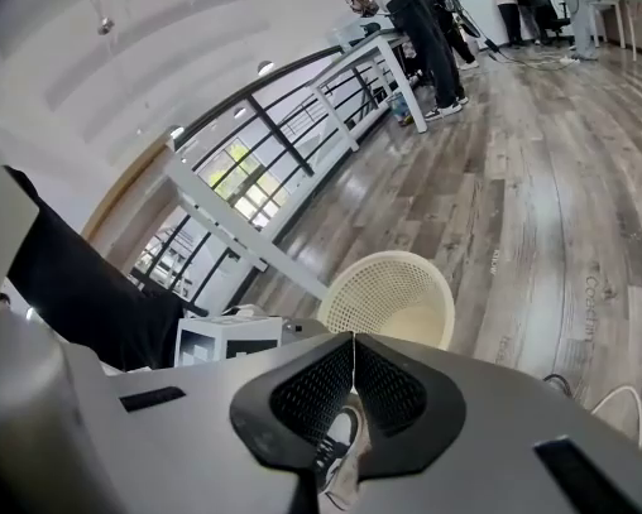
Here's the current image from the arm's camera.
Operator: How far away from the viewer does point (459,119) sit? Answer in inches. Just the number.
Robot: 35.2
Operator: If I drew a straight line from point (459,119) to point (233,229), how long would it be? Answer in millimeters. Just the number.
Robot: 1500
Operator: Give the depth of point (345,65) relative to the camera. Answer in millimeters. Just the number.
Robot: 949
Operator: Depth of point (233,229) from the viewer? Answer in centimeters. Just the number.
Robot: 51.0
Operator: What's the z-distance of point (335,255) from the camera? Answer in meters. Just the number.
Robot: 0.914
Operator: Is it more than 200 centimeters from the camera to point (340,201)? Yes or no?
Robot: no
